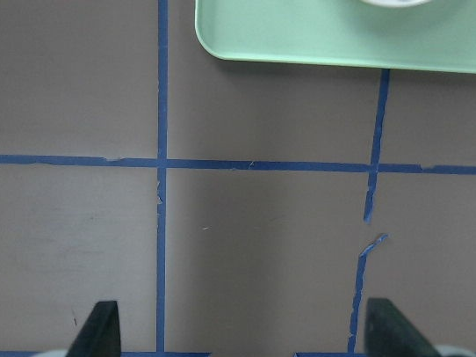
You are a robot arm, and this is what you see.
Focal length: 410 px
Q1. How far to the side of the end effector does the tray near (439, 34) lie? Measure in millimetres. A rough figure will do.
A1. 223 right

Q2. From the gripper's perspective, how far above or below its aim is the tray? Measure in millimetres. A rough figure will do.
A2. 163 up

Q3. remaining end effector advance to the tray? Measure in millimetres. A rough figure will do.
A3. 321

